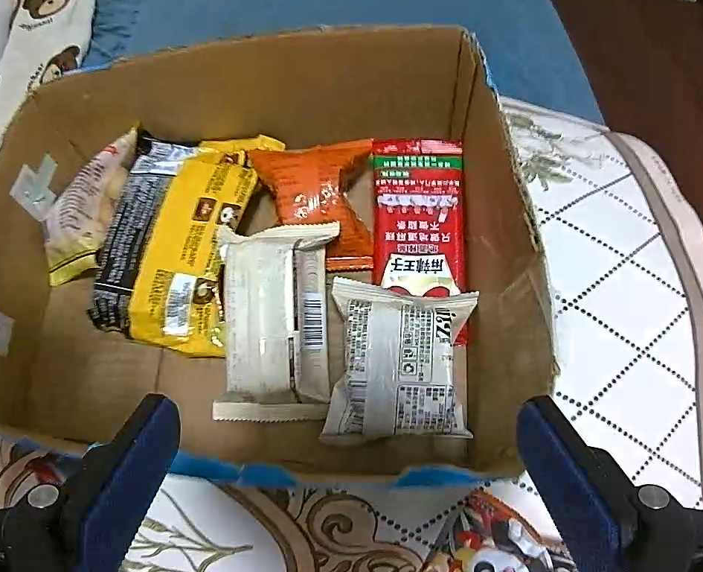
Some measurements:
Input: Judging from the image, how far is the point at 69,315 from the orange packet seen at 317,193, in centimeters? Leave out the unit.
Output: 21.3
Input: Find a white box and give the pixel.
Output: Not found
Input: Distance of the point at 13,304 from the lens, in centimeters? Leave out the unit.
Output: 27.4
